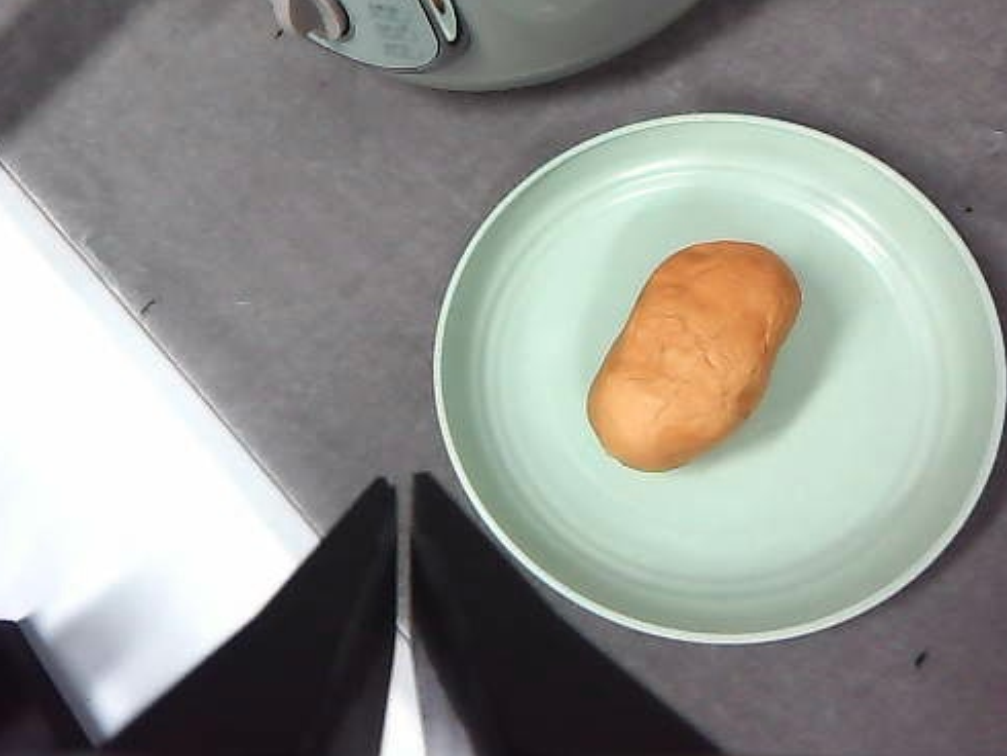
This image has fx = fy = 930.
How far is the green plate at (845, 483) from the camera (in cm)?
35.4
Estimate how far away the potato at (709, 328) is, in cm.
32.8
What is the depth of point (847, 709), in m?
0.32
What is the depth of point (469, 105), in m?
0.44
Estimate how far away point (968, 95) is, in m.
0.38
